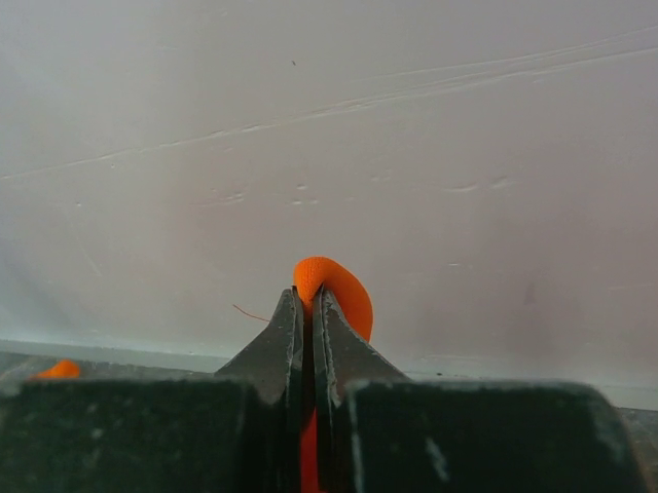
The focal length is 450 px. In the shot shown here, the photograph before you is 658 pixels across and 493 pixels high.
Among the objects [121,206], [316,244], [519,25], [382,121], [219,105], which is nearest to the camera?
[519,25]

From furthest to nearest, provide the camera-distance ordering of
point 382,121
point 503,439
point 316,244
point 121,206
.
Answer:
point 121,206
point 316,244
point 382,121
point 503,439

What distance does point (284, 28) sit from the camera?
249 mm

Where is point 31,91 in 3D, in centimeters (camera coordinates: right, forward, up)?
(-22.9, 33.2, 11.9)

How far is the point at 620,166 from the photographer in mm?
245

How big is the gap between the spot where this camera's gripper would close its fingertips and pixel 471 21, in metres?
0.167

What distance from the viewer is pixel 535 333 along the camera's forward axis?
0.337m

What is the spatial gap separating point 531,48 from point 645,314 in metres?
0.197

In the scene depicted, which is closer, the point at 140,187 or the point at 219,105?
the point at 219,105

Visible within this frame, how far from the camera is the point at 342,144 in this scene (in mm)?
285

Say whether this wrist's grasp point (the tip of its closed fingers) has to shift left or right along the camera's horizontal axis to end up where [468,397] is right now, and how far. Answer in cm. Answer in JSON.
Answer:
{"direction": "right", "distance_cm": 1.7}

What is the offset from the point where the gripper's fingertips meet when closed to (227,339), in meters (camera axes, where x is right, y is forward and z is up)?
(-0.102, 0.319, -0.082)

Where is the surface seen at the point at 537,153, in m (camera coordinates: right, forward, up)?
(0.117, 0.254, 0.052)

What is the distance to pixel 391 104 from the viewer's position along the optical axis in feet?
0.852

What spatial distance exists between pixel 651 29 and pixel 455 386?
0.243 metres

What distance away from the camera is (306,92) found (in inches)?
10.63

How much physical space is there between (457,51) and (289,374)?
21.0cm

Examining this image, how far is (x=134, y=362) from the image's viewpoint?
0.509 metres

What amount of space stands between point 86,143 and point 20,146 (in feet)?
0.257

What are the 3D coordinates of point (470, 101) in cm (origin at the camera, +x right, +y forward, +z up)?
(7.7, 24.6, 8.0)

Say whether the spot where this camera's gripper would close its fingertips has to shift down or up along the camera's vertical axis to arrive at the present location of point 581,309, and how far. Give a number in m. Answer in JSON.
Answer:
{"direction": "down", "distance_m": 0.027}

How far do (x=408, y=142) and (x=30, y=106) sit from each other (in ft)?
0.975

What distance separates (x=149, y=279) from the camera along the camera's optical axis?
445 mm

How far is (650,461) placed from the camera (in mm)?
282

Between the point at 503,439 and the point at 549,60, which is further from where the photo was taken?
the point at 549,60

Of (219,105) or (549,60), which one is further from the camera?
(219,105)

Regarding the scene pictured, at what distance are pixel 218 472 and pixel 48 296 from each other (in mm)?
606
